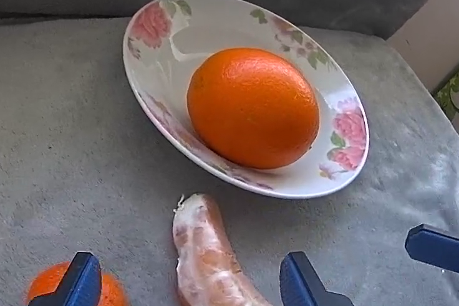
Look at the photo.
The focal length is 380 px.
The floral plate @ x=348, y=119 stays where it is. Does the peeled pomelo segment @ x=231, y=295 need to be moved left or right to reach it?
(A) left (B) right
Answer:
B
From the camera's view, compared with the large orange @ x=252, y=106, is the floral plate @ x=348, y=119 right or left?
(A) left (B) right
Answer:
B
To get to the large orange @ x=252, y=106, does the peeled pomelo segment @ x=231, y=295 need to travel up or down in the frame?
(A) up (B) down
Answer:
A
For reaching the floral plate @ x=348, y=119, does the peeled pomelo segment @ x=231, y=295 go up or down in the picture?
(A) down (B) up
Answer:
B
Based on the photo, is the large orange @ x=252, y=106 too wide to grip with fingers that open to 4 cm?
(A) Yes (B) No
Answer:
A
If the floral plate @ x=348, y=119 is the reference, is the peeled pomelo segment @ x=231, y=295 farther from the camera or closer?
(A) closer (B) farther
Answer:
A
